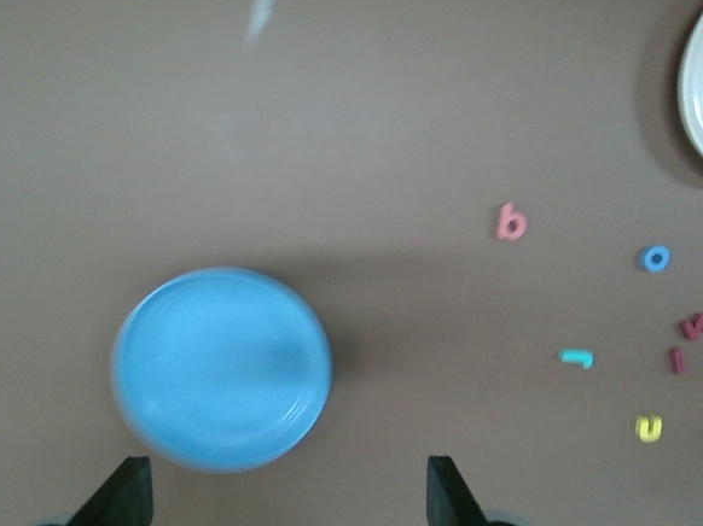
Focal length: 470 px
How far is the fingertip position from the blue plate located at (221,356)? Reply in plain English.

Straight-line range from the fingertips to the blue plate located at (221,356): 0.301 m.

